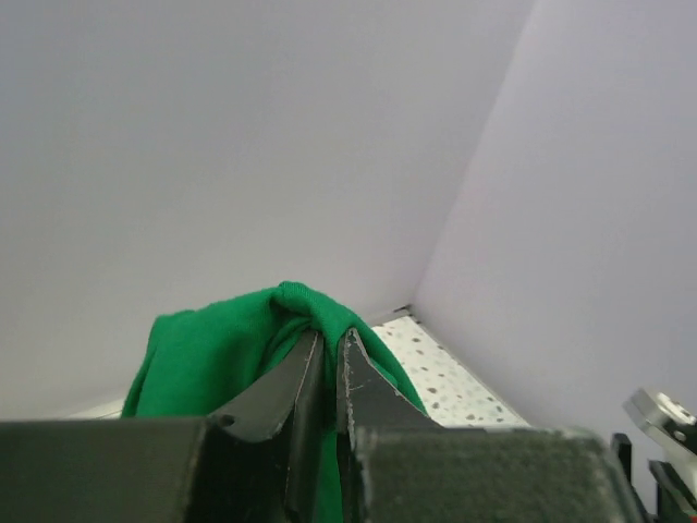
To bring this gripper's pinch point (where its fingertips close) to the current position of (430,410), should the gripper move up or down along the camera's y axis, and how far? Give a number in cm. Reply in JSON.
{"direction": "down", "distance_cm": 25.7}

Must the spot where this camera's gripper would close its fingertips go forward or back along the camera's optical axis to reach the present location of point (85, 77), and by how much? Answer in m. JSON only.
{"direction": "forward", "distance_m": 0.277}

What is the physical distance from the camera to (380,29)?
601mm

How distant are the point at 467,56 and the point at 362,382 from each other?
781 mm

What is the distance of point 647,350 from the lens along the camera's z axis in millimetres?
717

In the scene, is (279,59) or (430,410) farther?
(430,410)

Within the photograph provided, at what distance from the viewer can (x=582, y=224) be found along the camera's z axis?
772mm

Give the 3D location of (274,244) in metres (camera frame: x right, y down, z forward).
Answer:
(-0.134, -0.034, 0.707)

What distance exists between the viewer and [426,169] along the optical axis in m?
0.843

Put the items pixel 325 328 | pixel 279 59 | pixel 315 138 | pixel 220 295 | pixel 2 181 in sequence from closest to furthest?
pixel 325 328
pixel 2 181
pixel 279 59
pixel 315 138
pixel 220 295

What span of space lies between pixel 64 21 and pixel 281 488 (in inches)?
19.27

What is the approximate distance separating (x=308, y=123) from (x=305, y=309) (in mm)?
530

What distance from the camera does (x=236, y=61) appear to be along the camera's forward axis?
0.506 metres

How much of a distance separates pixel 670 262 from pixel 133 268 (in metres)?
0.815

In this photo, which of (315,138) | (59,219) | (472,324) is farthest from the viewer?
(472,324)

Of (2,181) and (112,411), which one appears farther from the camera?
(112,411)

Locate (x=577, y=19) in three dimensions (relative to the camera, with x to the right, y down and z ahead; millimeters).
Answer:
(380, -420, 717)

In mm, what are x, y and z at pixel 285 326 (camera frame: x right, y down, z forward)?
(-24, 21, 146)

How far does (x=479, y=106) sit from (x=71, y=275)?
751 mm

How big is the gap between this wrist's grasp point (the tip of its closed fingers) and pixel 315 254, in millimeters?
636

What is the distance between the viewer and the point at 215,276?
0.665 meters

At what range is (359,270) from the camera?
0.892 m

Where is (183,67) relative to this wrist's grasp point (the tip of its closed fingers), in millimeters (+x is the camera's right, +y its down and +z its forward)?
(-186, -247, 325)

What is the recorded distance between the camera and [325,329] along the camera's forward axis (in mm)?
129

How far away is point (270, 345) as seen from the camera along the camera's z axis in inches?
5.70

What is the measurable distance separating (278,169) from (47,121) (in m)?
0.284

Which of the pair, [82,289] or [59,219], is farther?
[82,289]
